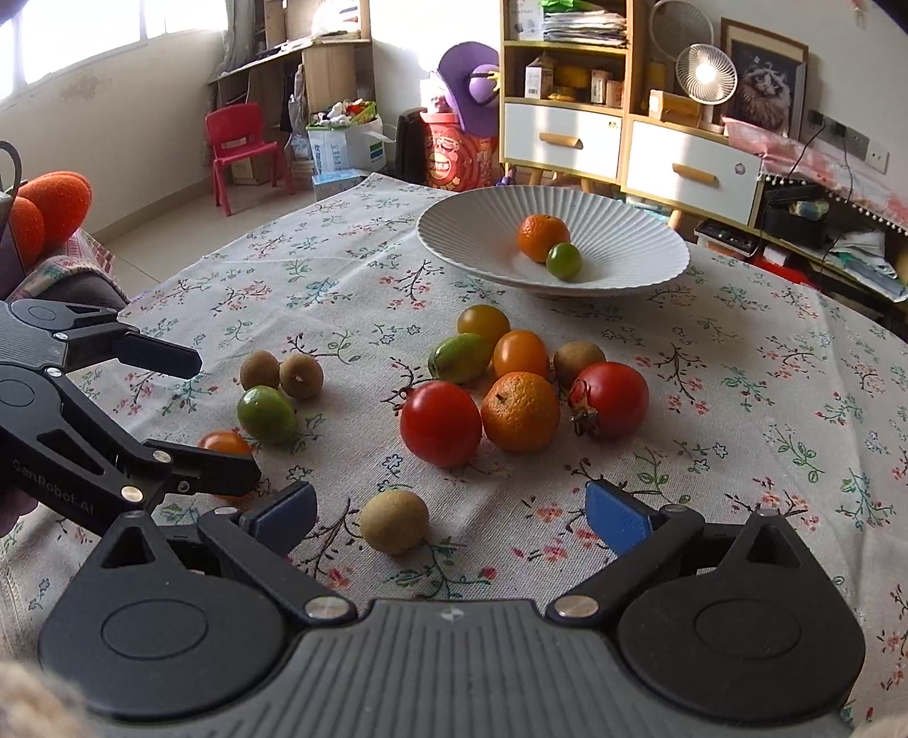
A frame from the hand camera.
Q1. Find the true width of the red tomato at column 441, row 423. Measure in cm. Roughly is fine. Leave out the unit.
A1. 4

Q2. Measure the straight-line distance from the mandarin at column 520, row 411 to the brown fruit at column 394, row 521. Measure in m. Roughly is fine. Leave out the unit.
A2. 0.07

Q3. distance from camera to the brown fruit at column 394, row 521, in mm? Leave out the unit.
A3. 149

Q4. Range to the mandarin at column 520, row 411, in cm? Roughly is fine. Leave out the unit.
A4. 18

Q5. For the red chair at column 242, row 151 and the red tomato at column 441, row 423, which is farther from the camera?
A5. red chair

